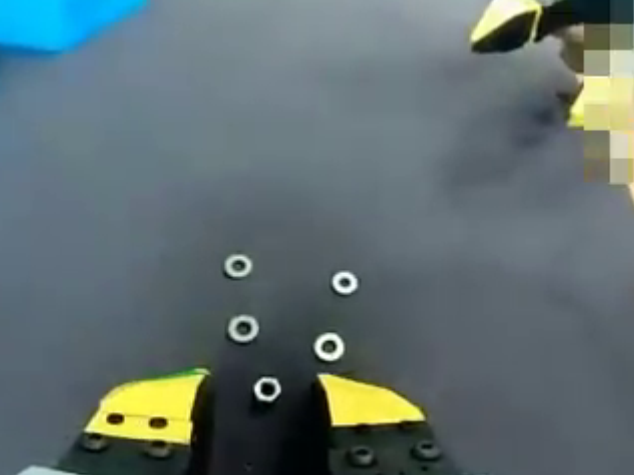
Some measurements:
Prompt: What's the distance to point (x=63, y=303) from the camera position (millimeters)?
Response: Its depth is about 133 millimeters.

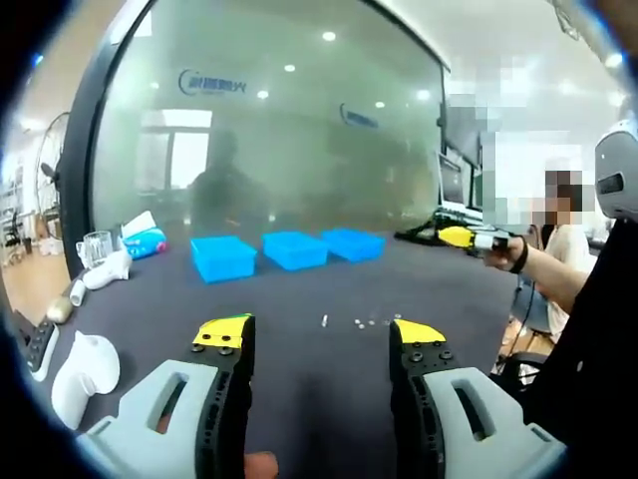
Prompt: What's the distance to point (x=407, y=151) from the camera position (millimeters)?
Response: Its depth is about 1078 millimeters.

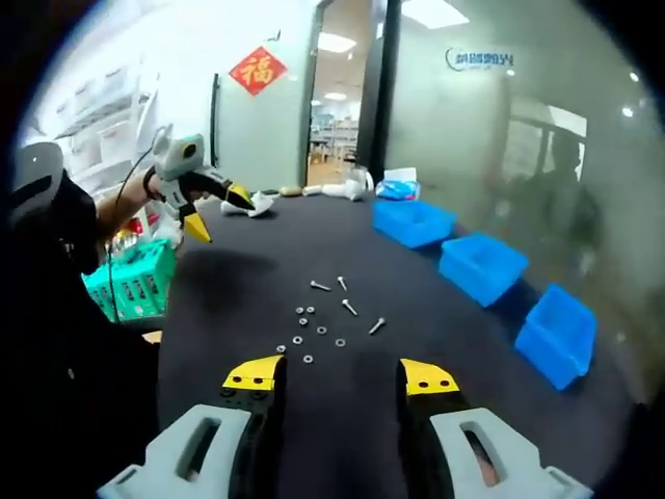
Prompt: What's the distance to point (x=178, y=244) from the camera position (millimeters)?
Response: Its depth is about 1318 millimeters.

